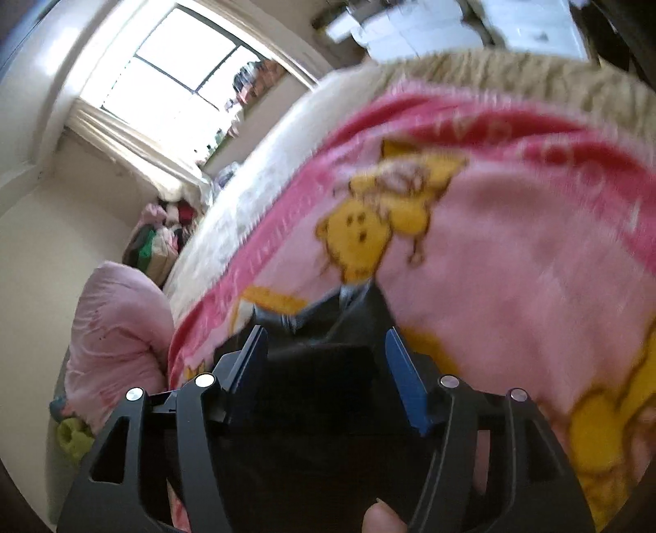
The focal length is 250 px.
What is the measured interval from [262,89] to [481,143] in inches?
101.27

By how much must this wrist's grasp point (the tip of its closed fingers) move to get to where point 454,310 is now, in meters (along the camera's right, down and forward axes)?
(0.100, -0.004, 0.050)

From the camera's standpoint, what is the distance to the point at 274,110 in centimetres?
216.6

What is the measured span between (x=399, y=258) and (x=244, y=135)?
2.586 meters

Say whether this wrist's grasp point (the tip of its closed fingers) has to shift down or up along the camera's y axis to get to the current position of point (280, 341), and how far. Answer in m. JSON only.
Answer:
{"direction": "down", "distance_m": 0.049}

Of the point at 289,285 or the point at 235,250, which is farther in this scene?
the point at 235,250

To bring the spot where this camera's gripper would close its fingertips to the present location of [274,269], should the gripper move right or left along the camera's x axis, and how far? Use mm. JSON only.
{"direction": "left", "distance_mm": 90}

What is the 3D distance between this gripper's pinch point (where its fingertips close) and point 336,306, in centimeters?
12.3

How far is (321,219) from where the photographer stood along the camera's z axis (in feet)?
1.276

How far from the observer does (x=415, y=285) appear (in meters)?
0.218

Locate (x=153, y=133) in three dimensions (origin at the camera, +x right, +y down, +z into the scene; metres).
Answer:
(-2.056, -1.617, 2.158)

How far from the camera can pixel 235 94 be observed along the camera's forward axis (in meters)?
2.089

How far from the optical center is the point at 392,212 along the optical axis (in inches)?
10.99

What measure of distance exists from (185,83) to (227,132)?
1.031 m

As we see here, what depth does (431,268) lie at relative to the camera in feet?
0.695

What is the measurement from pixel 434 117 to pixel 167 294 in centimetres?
166.2

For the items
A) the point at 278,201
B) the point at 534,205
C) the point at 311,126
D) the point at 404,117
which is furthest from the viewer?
the point at 311,126

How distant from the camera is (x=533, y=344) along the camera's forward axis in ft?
0.390

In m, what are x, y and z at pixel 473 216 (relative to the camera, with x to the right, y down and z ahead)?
(0.132, -0.047, 0.194)

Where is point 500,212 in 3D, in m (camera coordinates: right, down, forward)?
(0.149, -0.049, 0.174)

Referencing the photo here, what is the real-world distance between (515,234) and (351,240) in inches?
7.63

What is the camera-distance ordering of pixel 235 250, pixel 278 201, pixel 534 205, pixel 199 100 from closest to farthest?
pixel 534 205, pixel 278 201, pixel 235 250, pixel 199 100

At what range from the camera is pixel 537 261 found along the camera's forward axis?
137 mm

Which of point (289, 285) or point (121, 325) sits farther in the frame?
point (121, 325)

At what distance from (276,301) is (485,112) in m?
0.386

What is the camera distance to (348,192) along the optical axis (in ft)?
1.212
